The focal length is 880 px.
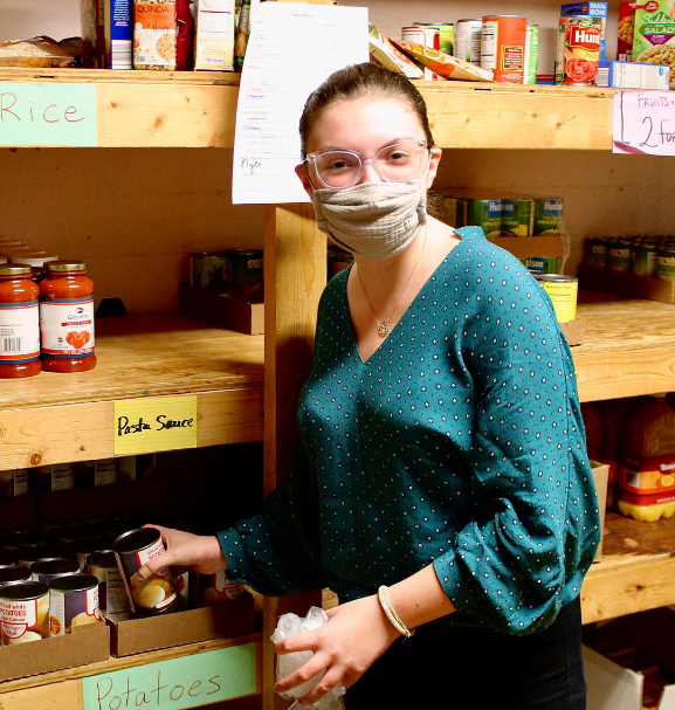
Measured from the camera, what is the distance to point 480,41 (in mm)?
1657

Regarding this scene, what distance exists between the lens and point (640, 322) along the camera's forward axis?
180 cm

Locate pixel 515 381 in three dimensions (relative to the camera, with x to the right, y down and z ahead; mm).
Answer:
(196, 30, 974)

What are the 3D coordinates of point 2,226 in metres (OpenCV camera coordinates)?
(-0.64, -0.25, 1.69)

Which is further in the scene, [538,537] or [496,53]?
[496,53]

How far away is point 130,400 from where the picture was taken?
125 cm

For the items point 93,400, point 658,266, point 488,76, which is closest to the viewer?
point 93,400

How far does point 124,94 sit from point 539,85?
67cm

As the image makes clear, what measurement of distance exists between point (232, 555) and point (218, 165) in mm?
905

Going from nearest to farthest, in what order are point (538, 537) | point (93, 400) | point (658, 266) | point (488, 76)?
point (538, 537), point (93, 400), point (488, 76), point (658, 266)

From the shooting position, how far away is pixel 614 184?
7.60ft

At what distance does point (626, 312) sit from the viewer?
6.30ft

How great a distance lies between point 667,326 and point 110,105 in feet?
3.82

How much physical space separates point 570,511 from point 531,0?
145 cm

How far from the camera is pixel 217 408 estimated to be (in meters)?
1.33

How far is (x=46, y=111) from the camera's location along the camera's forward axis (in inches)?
44.1

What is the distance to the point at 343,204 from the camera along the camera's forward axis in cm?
104

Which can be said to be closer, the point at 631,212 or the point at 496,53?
the point at 496,53

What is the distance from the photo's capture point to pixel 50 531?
1.51 meters

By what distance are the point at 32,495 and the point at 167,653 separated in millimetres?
420

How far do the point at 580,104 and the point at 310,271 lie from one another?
1.77ft

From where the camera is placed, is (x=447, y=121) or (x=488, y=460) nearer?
(x=488, y=460)

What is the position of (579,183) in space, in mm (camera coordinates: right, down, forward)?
(622, -442, 2268)
